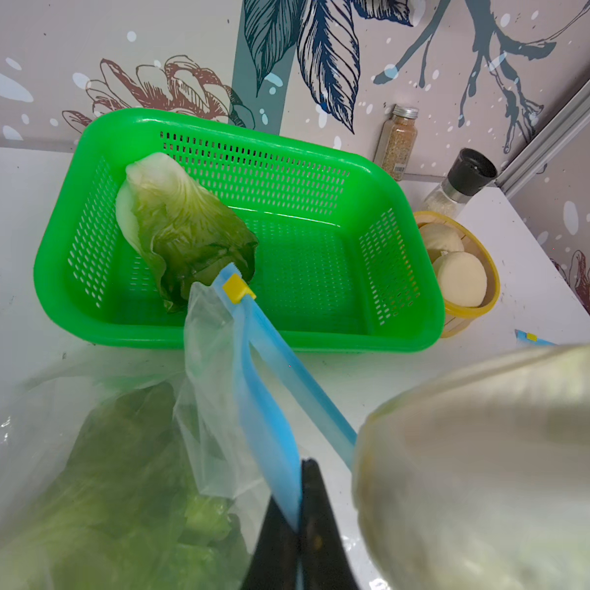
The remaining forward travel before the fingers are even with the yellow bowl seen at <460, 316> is 30 cm.
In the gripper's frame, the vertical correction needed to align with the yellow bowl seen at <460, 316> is 13 cm down.
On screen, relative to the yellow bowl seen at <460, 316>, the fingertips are lower.
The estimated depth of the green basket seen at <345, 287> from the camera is 46 cm.
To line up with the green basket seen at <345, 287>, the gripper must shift right.
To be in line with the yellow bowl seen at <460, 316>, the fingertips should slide 21 cm right.
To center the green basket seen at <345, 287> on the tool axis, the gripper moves 7 cm right and 12 cm down.
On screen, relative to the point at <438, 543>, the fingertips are higher.
